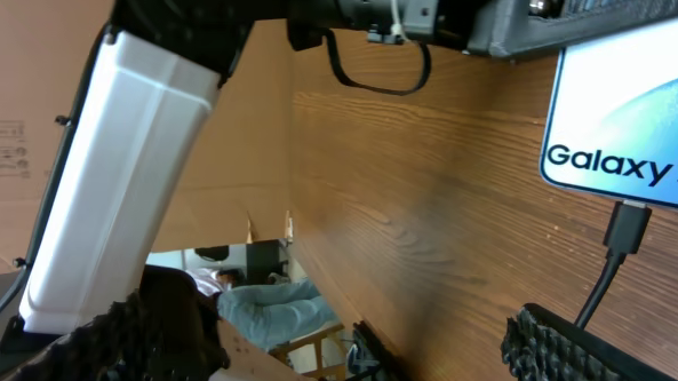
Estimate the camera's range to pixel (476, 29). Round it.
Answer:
about 15cm
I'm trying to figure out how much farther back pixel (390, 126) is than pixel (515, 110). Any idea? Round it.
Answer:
about 19cm
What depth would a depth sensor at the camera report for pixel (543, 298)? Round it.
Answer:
about 31cm
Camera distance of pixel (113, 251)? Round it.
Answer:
about 21cm
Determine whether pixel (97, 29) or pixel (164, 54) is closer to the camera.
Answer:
pixel (164, 54)
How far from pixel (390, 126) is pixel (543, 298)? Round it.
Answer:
about 29cm
